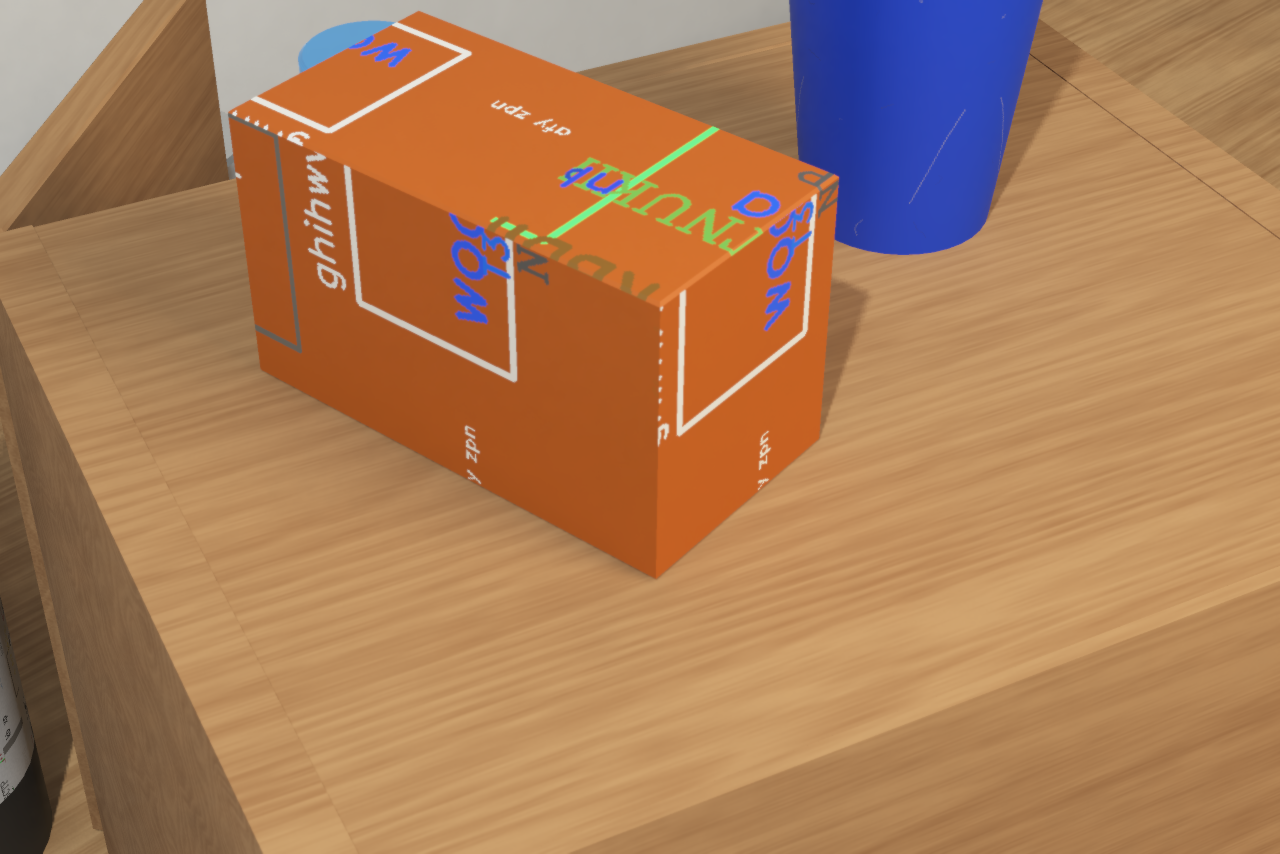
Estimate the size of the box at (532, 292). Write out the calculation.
Actual size ≈ 15.1 cm
Endpoints: (236, 176), (821, 406)
Size in the image = √((821 - 236)² + (406 - 176)²) = 629 px
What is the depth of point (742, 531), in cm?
49.9
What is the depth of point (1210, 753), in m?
0.517
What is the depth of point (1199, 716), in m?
0.505
